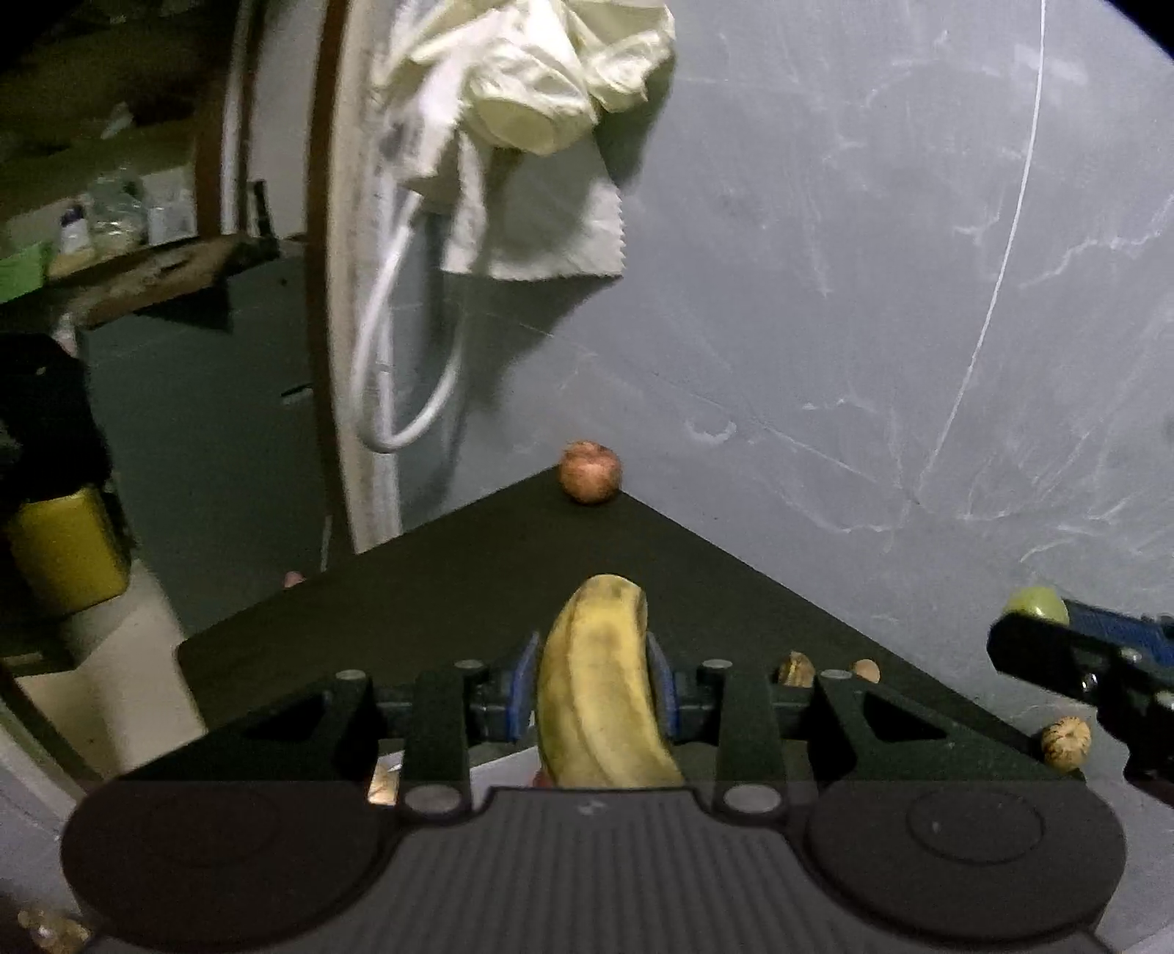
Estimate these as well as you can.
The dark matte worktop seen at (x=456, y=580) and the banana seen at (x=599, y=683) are 363 mm apart.
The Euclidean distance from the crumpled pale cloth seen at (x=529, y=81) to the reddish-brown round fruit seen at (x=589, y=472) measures 374 mm.
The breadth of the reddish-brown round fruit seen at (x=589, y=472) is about 66 mm.
